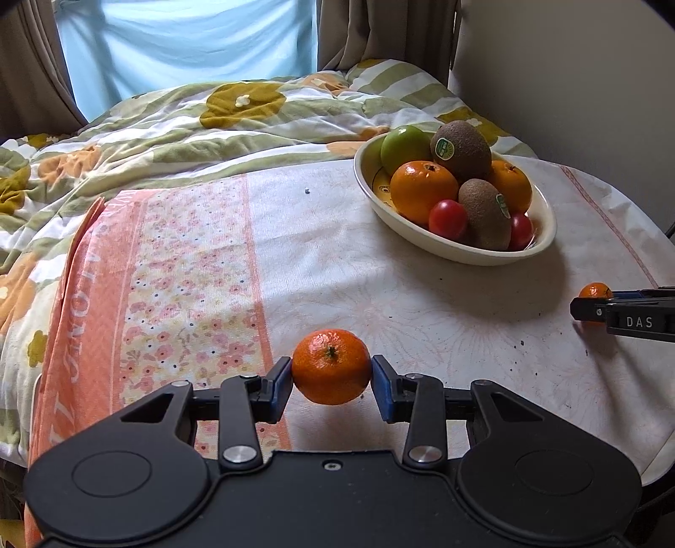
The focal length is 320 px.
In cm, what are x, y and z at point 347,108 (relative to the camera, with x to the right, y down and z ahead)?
(4.1, -49.7, 74.2)

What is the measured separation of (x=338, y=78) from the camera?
101.1 centimetres

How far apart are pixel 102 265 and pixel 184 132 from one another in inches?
26.78

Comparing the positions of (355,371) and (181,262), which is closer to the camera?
(355,371)

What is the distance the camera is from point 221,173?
62.3 centimetres

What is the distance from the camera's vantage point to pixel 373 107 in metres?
0.77

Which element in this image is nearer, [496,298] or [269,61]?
[496,298]

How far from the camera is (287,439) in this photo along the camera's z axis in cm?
16.0

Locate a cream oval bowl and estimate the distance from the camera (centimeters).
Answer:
(454, 249), 20.8 centimeters

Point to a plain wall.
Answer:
(570, 76)

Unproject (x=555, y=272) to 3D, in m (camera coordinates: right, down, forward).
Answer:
(0.210, -0.019, 0.243)

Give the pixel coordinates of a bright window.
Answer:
(186, 42)

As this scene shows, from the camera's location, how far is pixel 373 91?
0.95 meters

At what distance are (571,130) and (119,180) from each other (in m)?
1.31

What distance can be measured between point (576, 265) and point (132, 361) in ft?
1.32

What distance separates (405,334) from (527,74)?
1.17 metres

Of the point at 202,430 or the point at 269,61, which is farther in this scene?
the point at 269,61

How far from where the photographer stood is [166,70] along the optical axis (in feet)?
3.27

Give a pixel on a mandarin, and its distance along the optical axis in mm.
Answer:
(331,366), 133 mm

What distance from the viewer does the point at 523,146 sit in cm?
67.4

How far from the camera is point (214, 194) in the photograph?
0.939 ft

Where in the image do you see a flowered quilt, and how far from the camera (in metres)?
(177, 122), 0.752 metres
